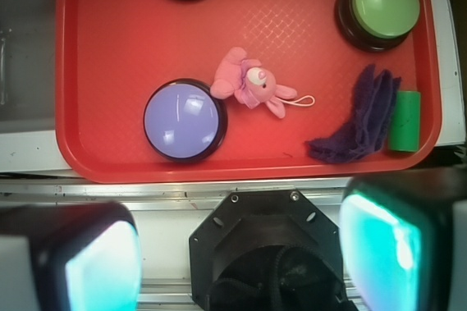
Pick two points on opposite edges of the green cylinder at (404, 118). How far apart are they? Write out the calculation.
Real span ≈ 6.0 cm
Endpoints: (403, 151), (405, 91)
Apparent span = sqrt((405 - 403)^2 + (151 - 91)^2) = 60 px
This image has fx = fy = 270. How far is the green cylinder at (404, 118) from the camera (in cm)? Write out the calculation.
Depth = focal length * real span / apparent span = 270 * 6.0 / 60 = 27.0 cm
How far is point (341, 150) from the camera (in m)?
0.256
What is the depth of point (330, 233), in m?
0.263
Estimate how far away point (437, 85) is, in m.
0.283
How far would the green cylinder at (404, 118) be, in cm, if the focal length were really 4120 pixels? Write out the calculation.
Depth = focal length * real span / apparent span = 4120 * 6.0 / 60 = 412.0 cm
